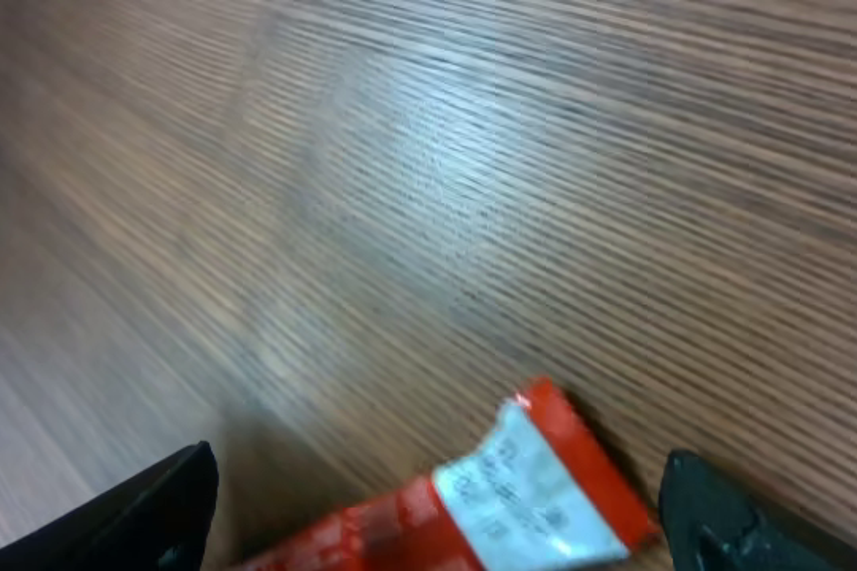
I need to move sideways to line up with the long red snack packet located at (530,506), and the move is 1.9 cm right.
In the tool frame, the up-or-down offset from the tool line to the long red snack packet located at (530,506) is 1.3 cm down.
